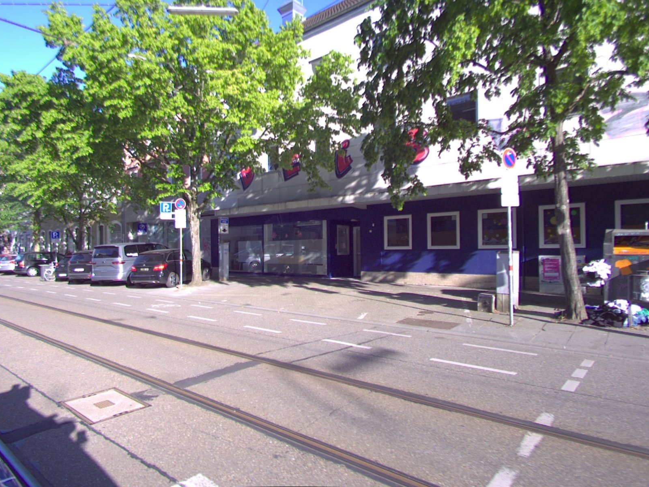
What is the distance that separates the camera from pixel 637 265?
878cm

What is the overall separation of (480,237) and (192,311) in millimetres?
9704

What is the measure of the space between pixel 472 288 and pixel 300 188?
870cm

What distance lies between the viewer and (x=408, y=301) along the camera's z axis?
11.7m

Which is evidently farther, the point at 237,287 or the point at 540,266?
the point at 237,287

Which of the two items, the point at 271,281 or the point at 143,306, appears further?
the point at 271,281

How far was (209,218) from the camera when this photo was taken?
68.5 ft

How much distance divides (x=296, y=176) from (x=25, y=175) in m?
20.2

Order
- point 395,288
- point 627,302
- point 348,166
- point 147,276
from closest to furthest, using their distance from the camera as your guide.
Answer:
point 627,302, point 395,288, point 147,276, point 348,166

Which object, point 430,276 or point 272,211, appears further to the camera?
point 272,211

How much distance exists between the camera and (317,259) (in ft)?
60.6

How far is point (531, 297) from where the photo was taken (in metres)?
11.8

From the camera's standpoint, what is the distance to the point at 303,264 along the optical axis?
18.9 meters

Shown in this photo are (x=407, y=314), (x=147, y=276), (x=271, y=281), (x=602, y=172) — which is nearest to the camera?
(x=407, y=314)

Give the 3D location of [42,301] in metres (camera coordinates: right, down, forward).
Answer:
(-9.36, 1.88, 12.82)

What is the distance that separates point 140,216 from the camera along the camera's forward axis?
91.9 ft

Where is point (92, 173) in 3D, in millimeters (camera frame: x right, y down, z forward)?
(-10028, -2957, 16834)

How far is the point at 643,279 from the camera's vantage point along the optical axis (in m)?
7.61

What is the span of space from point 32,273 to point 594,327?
3067 cm

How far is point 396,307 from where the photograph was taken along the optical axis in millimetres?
10861

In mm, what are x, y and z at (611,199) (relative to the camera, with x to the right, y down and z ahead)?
(8036, -1205, 12003)

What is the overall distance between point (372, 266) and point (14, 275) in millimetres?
24406

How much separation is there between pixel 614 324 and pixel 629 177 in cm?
541
